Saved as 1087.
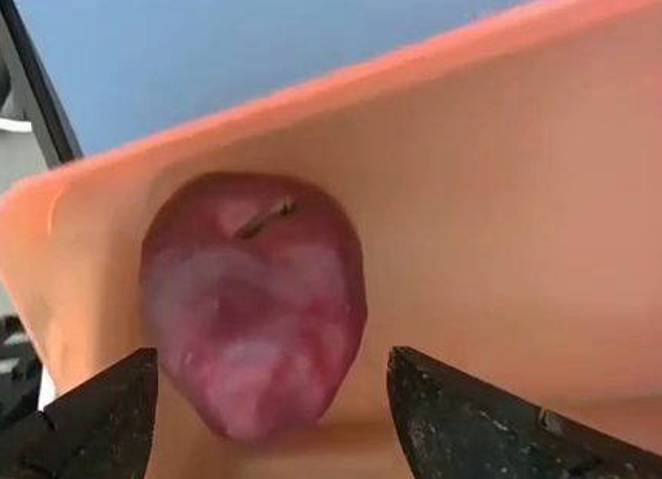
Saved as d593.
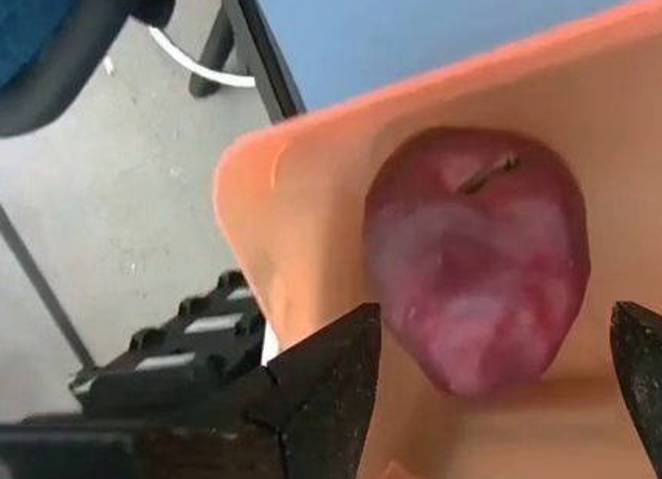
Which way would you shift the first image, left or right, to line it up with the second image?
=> Right.
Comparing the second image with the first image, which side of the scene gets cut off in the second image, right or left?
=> Right.
